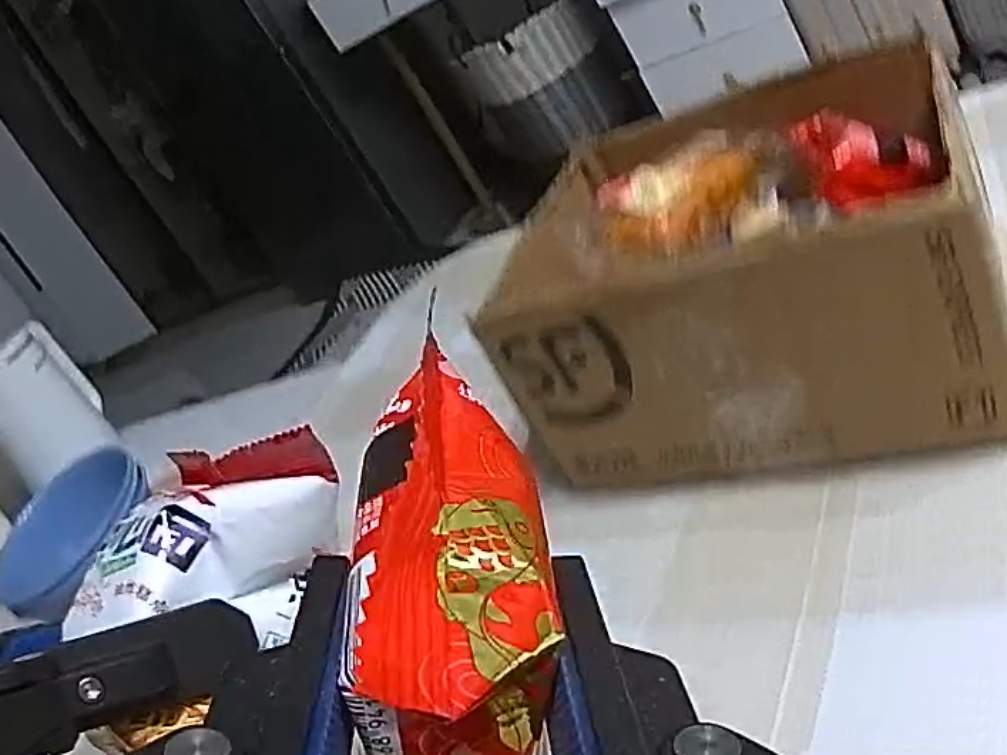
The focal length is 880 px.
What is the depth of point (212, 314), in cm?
290.3
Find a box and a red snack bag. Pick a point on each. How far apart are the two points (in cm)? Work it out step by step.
Box: pixel (866, 331), depth ≈ 25.1 cm
Red snack bag: pixel (455, 620), depth ≈ 10.2 cm
Gap across the image ≈ 13.7 cm
Depth gap = 25.1 − 10.2 = 14.9 cm
Total distance = √(gap across the image² + depth gap²) = √(13.7² + 14.9²) = 20.2 cm
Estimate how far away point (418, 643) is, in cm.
10.1
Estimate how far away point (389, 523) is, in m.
0.12
